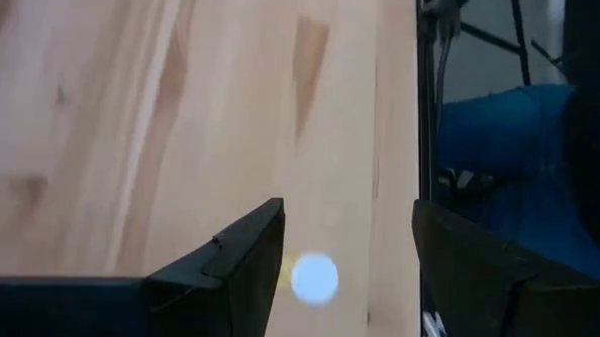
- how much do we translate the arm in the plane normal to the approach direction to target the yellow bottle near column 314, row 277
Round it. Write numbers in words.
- left: two centimetres, down: eleven centimetres
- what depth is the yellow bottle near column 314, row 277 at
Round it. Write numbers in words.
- twenty-five centimetres
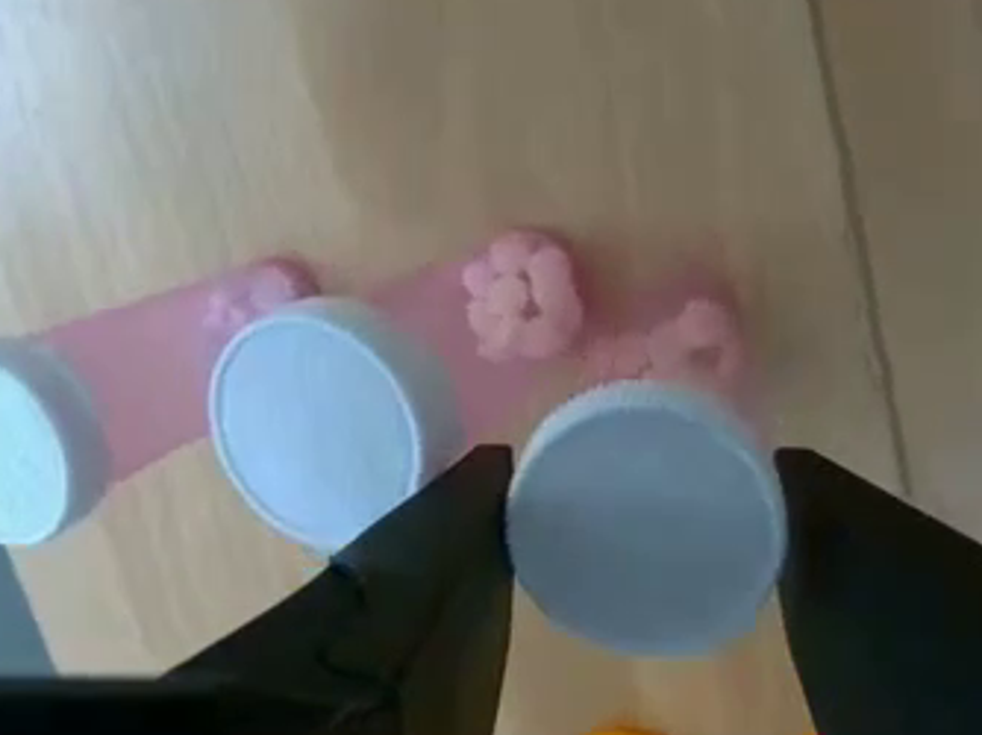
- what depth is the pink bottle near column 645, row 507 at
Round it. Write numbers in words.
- nine centimetres
